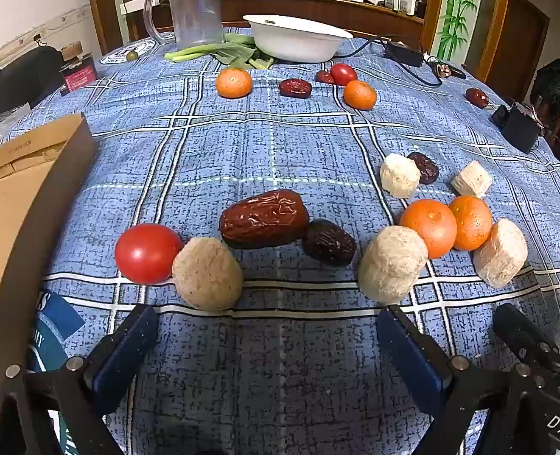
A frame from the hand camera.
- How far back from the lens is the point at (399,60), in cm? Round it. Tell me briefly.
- About 37 cm from the camera.
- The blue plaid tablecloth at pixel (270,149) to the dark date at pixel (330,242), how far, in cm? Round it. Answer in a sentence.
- The distance is about 9 cm.
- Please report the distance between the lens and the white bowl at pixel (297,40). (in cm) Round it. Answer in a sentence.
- It's about 26 cm away.
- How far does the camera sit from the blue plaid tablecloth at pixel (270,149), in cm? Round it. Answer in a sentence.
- That's 18 cm.
